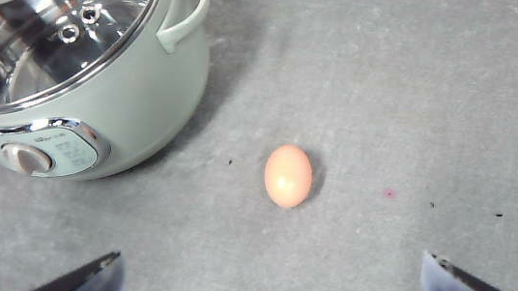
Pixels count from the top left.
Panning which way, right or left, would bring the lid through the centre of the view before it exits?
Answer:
left
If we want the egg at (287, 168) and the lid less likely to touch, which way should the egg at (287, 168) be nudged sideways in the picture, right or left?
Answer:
right
